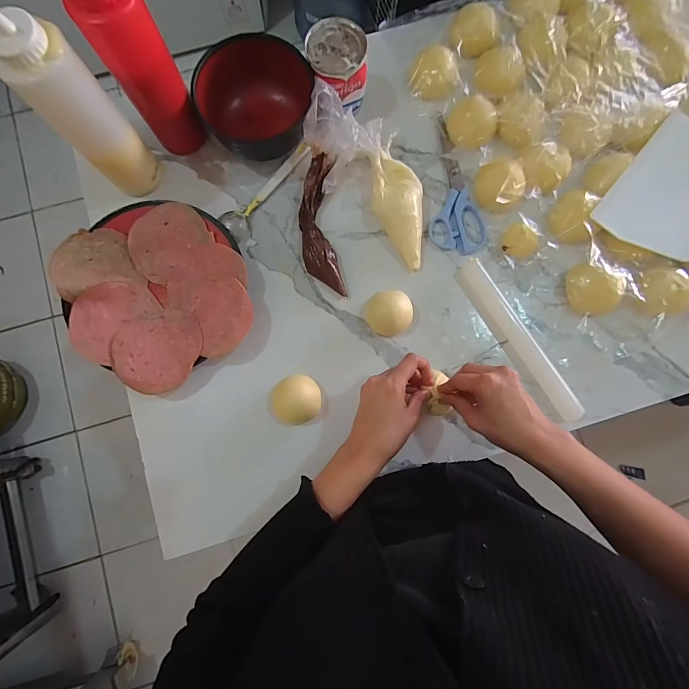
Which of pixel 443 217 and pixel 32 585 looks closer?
pixel 443 217

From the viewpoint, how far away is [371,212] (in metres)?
0.502

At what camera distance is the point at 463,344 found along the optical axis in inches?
18.68

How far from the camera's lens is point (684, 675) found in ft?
0.524

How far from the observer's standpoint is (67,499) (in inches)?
48.89

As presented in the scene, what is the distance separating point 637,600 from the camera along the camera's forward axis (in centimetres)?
19.2

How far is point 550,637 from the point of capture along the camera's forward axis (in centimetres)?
18.1

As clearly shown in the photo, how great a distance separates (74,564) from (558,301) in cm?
153.7

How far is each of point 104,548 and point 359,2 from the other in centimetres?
205.6

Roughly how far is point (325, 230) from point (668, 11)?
20.88 inches

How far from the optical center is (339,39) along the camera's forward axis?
44.9cm

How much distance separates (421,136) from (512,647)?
54.4 centimetres

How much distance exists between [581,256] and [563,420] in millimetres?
200

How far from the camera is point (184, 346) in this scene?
45.2 centimetres

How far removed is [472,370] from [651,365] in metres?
0.271

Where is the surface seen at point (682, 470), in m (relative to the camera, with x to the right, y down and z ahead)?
(1.188, 0.441, 1.324)

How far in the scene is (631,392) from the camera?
18.60 inches

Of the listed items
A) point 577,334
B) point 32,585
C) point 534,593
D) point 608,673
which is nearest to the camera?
point 608,673

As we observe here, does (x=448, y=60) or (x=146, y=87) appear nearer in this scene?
(x=146, y=87)

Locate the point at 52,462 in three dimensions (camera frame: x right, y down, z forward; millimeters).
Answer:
(-972, 392, 1257)

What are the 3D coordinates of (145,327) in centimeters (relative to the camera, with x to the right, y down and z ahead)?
(-24.8, -2.1, 47.0)

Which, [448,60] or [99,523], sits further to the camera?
[99,523]

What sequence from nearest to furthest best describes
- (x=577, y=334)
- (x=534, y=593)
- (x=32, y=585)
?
(x=534, y=593) → (x=577, y=334) → (x=32, y=585)
